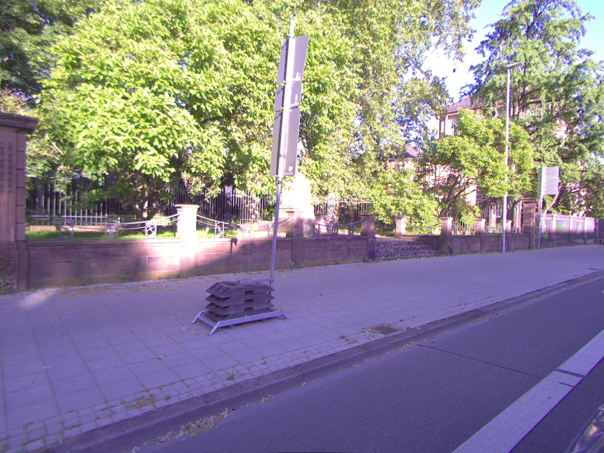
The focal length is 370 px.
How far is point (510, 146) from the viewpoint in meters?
19.1

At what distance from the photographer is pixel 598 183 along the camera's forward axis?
106ft

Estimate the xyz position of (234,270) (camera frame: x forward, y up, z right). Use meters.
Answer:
(8.70, -0.97, -1.56)

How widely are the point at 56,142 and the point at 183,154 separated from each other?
195cm

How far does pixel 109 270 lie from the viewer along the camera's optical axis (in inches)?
277

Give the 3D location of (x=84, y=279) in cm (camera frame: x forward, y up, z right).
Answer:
(678, -92, -387)

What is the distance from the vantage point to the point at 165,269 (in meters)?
7.70

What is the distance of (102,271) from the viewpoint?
22.9ft

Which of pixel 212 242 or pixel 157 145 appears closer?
pixel 157 145

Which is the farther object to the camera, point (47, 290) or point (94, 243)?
point (94, 243)

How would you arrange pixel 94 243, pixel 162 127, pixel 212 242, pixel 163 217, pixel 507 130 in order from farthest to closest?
pixel 507 130 > pixel 212 242 > pixel 163 217 > pixel 94 243 > pixel 162 127

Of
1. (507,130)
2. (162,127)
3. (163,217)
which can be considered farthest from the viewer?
(507,130)

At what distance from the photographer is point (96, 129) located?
5.54 m

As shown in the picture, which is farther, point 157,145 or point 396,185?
point 396,185

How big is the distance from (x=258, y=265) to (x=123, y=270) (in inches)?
119

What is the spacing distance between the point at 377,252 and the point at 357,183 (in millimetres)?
23827

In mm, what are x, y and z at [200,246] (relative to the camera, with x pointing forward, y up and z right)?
(8154, -412, -2190)

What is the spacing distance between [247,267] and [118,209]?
801 centimetres

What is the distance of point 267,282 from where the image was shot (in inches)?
299

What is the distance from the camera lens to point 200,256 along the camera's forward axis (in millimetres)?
8173

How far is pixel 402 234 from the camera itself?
1652cm

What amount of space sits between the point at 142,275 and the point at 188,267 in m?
0.91

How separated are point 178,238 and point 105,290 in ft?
5.96
